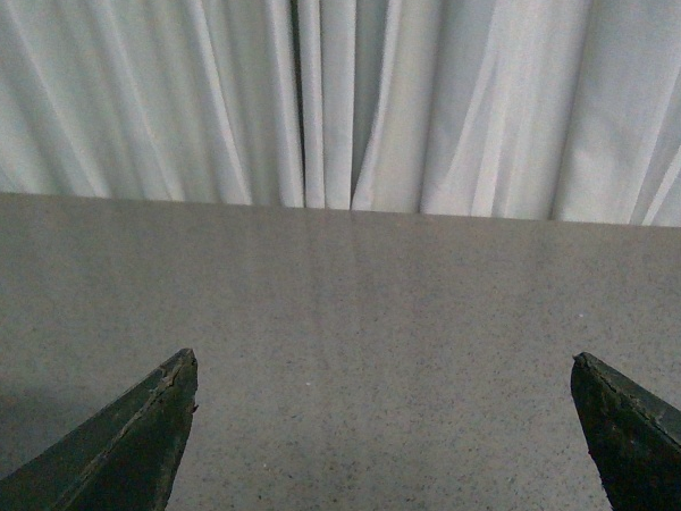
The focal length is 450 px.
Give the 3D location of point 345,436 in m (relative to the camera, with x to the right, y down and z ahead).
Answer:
(0.004, 0.143, 0.353)

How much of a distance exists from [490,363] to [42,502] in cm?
40.5

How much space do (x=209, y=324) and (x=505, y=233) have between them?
41.3 cm

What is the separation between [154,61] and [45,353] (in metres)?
0.440

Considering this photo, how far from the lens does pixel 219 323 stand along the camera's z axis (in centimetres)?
48.3

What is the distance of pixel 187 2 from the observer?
59.4 cm

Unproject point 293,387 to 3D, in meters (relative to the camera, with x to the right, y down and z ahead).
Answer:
(-0.042, 0.117, 0.399)

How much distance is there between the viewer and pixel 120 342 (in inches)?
18.12

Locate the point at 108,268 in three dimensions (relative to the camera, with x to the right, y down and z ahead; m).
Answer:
(-0.300, 0.017, 0.586)

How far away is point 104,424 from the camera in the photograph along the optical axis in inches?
2.89

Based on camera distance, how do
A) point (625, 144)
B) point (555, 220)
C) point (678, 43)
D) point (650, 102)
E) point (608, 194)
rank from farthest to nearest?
1. point (555, 220)
2. point (608, 194)
3. point (625, 144)
4. point (650, 102)
5. point (678, 43)

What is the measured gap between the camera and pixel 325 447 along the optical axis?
0.344 meters

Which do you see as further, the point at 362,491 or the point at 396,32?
the point at 396,32

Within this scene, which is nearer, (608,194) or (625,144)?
(625,144)

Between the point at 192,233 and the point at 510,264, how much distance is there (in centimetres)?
44.6

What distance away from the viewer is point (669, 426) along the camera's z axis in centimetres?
7.3

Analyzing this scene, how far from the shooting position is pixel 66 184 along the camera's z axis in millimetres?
812

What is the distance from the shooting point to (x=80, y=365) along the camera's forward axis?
0.433 meters

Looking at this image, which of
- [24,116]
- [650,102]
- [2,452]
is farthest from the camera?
[24,116]

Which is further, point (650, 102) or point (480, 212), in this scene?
point (480, 212)

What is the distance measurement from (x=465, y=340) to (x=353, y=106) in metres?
0.336

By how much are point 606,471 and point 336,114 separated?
0.572 m

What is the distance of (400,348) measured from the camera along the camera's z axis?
0.440 metres
